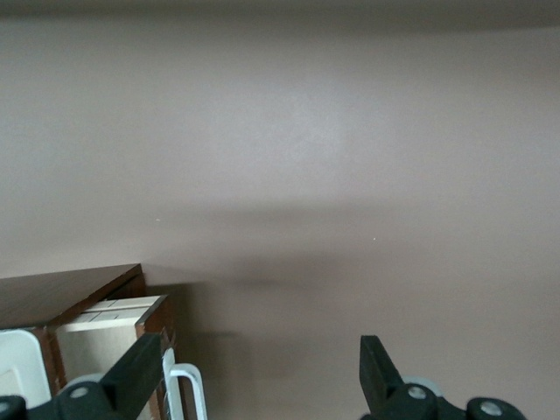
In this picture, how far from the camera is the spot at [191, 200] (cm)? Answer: 51.7 cm
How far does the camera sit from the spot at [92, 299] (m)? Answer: 0.404 m
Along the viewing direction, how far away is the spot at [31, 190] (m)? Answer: 0.521 m
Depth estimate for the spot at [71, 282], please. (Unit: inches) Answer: 18.6 in
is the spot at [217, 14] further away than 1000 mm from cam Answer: No
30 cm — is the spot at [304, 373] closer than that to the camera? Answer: No
